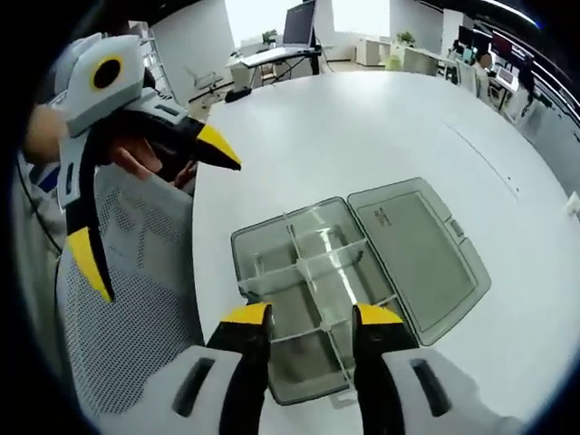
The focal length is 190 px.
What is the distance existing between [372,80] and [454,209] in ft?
1.906

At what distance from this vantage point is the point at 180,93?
2635 mm

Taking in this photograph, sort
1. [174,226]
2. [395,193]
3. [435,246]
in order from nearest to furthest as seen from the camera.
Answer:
[435,246], [395,193], [174,226]

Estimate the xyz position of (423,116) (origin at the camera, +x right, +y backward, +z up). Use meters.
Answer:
(0.296, -0.355, 0.259)

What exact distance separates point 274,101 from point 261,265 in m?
0.465

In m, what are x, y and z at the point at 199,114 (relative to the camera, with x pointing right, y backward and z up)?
(-1.801, -2.563, 1.826)

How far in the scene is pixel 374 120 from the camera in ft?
1.131

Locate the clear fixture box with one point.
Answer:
[263,263]

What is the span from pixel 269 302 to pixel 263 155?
9.44 inches

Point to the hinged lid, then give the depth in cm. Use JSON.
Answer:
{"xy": [417, 254], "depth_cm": 17.2}

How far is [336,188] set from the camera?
0.253 m

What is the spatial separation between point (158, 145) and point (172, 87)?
428.6 cm

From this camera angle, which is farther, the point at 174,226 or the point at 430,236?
the point at 174,226

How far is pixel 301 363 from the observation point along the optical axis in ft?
0.471

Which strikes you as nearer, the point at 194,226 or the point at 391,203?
the point at 391,203

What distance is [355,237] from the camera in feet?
0.604

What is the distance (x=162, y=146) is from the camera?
12.8 cm

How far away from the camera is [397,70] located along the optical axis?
2.516 m

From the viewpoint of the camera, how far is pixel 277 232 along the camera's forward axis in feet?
0.644

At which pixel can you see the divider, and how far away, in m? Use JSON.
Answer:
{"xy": [313, 263], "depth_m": 0.155}

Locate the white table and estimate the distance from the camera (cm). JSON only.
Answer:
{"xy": [363, 119], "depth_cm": 35.0}
